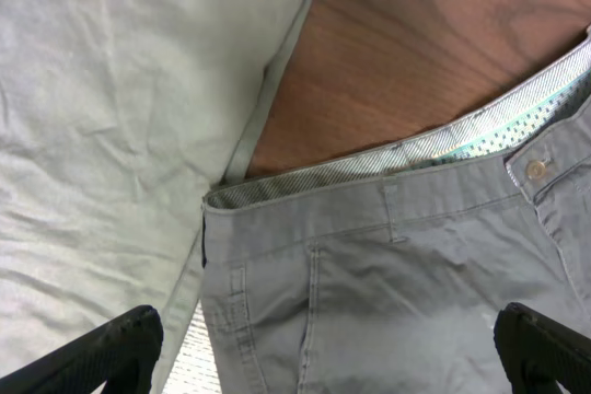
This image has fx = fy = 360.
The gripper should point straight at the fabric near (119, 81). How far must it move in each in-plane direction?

Approximately 13.7cm left and 3.9cm up.

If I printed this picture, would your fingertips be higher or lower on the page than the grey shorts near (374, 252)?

In the picture, the fingertips appear lower than the grey shorts near (374, 252).

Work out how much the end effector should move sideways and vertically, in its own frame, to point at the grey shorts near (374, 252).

Move the gripper 3.4cm right and 8.5cm down.

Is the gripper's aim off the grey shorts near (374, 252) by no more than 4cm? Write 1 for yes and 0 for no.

0

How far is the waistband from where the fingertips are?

I estimate 18.2cm.

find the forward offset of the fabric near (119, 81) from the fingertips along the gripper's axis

16.9cm ahead.

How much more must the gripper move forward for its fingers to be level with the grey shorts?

Roughly 15.5cm.

